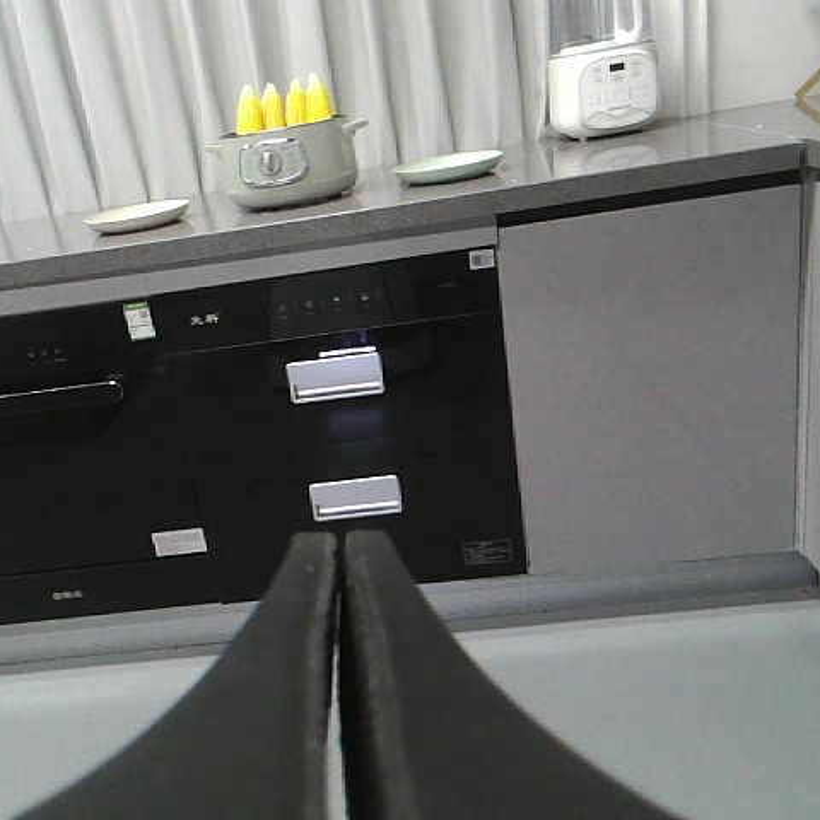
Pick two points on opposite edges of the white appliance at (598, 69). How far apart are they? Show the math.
Real size ~ 20.4 cm
Endpoints: (549, 69), (656, 69)
Size in the image = 656 - 549 = 107 px
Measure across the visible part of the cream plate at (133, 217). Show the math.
Real size ~ 17.9 cm
Endpoints: (88, 226), (187, 208)
Size in the image = sqrt((187 - 88)**2 + (226 - 208)**2) = 101 px
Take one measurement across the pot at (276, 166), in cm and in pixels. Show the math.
Real size ~ 23.6 cm
Endpoints: (223, 177), (354, 152)
Size in the image = sqrt((354 - 223)**2 + (177 - 152)**2) = 133 px
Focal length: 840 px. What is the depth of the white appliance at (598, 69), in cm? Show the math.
Depth = focal length * real size / size in the image = 840 * 20.4 / 107 = 160.1 cm
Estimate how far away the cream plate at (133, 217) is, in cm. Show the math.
Depth = focal length * real size / size in the image = 840 * 17.9 / 101 = 148.9 cm
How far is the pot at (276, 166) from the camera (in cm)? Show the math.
Depth = focal length * real size / size in the image = 840 * 23.6 / 133 = 149.1 cm
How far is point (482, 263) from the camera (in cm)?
137.0
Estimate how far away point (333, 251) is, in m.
1.378
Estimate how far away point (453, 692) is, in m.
0.077
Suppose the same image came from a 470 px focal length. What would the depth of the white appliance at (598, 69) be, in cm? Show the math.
Depth = focal length * real size / size in the image = 470 * 20.4 / 107 = 89.6 cm
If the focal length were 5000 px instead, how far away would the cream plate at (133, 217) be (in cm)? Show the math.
Depth = focal length * real size / size in the image = 5000 * 17.9 / 101 = 886.1 cm
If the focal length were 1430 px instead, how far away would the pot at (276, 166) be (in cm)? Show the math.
Depth = focal length * real size / size in the image = 1430 * 23.6 / 133 = 253.7 cm
